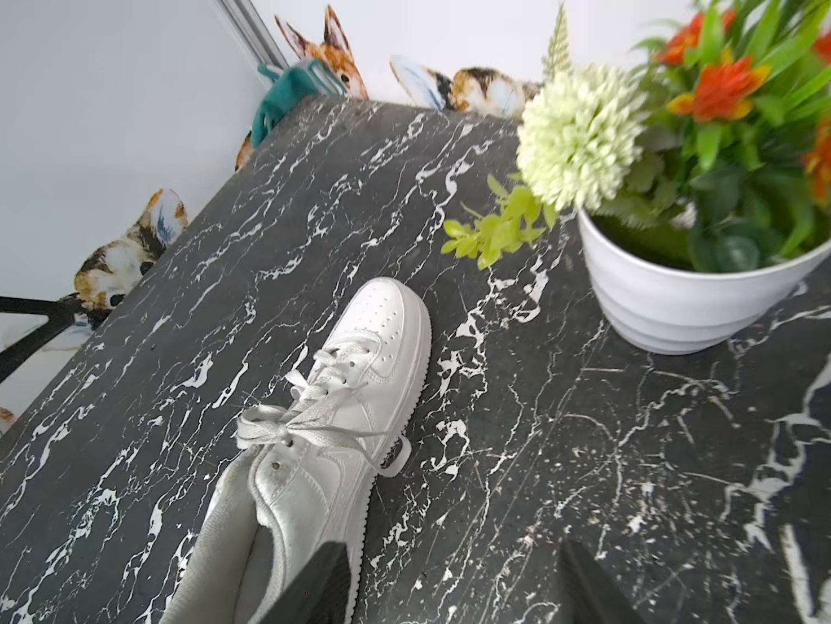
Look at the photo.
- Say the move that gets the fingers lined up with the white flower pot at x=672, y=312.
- right by 11.7 centimeters, up by 1.1 centimeters
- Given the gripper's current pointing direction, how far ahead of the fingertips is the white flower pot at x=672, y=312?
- approximately 12.8 centimeters
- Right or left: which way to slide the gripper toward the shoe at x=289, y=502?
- left
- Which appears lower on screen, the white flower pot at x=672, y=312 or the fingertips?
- the fingertips
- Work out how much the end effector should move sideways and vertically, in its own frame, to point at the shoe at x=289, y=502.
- left by 9.6 centimeters, down by 8.8 centimeters
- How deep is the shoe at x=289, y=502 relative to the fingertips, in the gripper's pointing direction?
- approximately 9.6 centimeters
